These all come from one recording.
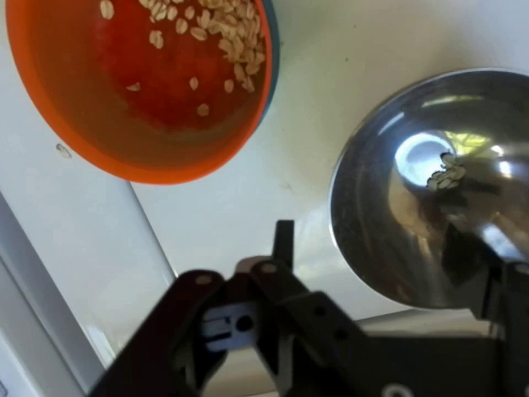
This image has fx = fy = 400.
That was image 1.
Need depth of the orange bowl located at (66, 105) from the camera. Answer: roughly 203 millimeters
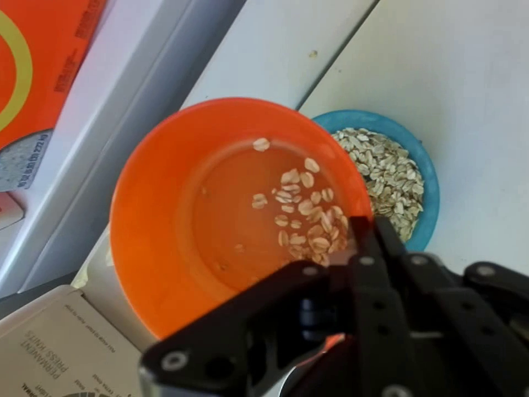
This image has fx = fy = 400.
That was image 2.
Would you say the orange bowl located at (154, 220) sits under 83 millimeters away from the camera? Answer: no
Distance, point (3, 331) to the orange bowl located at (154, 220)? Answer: roughly 242 millimeters
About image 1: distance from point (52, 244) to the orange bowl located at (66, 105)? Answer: roughly 130 millimeters
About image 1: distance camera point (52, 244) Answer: roughly 294 millimeters
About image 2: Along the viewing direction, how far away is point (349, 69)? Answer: roughly 307 millimeters
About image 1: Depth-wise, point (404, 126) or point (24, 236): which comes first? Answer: point (404, 126)
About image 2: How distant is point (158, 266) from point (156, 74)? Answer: roughly 266 millimeters
